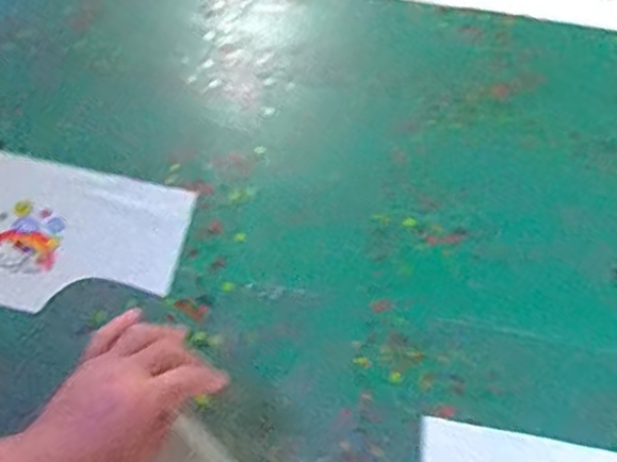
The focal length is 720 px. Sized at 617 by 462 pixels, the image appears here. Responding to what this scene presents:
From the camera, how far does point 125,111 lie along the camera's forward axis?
808 mm

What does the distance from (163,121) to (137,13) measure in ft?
0.576

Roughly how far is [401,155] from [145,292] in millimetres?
314

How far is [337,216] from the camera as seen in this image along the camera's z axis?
76.2 centimetres

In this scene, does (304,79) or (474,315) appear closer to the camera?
(474,315)

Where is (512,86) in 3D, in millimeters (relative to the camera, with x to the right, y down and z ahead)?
(236, -171, 859)

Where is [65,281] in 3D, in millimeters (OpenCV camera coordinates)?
(-239, 49, 691)

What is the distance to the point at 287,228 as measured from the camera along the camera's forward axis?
74.8cm

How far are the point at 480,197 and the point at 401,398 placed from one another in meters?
0.238

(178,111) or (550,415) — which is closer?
(550,415)

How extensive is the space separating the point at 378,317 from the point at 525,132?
287mm

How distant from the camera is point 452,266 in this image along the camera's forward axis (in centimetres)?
74.9

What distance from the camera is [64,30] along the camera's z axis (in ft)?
2.810

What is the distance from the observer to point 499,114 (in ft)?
2.751

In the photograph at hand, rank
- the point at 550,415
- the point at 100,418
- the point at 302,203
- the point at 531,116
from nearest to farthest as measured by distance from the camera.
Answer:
the point at 100,418 < the point at 550,415 < the point at 302,203 < the point at 531,116

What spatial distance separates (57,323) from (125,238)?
0.345 feet

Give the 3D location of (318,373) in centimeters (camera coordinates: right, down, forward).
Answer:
(0.7, 13.0, 68.3)

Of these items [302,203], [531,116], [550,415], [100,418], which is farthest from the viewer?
[531,116]

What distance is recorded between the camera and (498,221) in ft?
2.552

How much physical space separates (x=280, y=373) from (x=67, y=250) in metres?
0.243

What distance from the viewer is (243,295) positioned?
0.711 meters

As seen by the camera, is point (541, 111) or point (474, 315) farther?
point (541, 111)

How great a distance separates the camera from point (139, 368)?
1.808 ft
